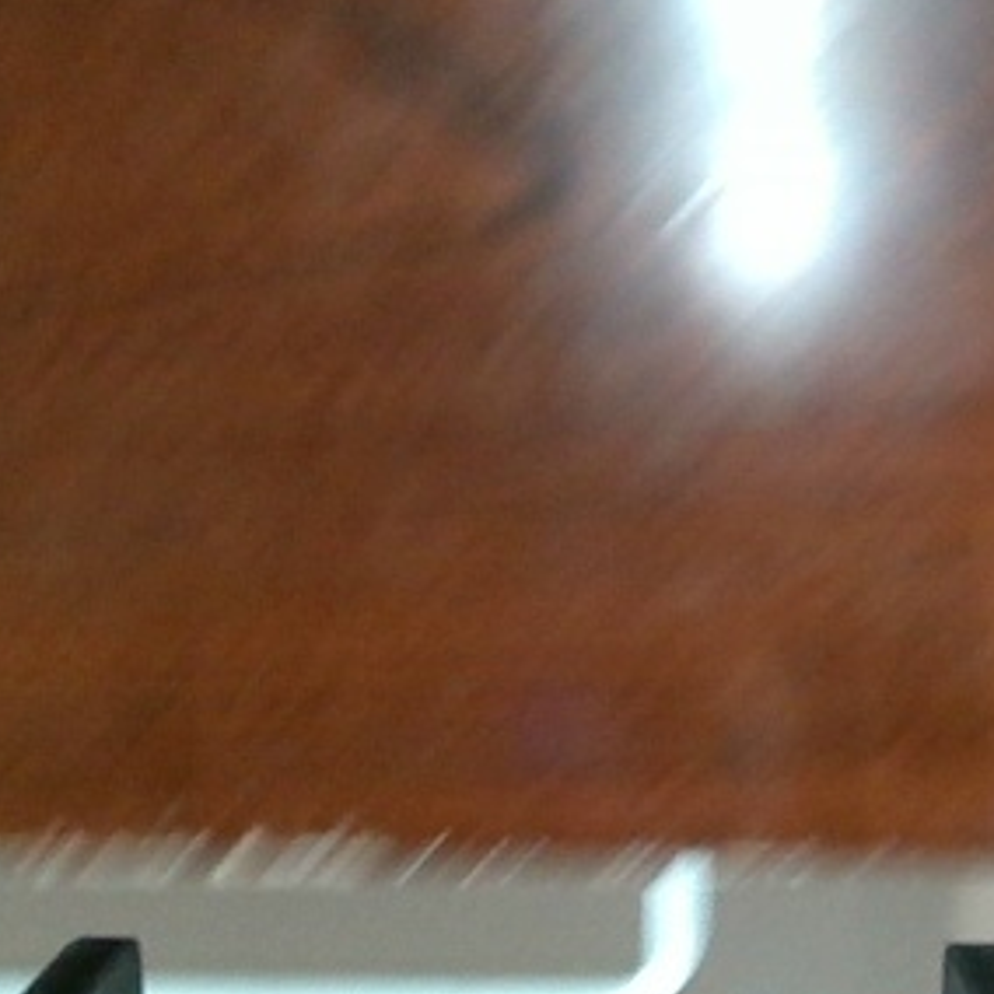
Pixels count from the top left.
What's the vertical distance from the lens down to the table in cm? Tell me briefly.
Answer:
It's 19.0 cm up.
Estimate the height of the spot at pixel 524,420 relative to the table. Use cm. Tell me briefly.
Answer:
Its height is 0.0 cm.
